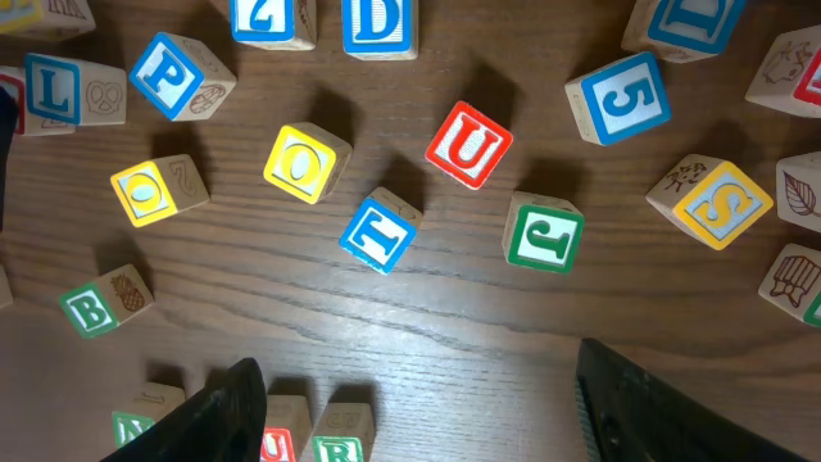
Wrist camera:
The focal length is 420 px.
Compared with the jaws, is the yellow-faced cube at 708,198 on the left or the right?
right
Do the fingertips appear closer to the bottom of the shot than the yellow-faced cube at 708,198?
yes
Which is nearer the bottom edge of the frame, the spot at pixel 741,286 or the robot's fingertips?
the robot's fingertips
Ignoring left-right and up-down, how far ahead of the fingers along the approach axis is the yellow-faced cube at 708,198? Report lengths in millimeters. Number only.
97
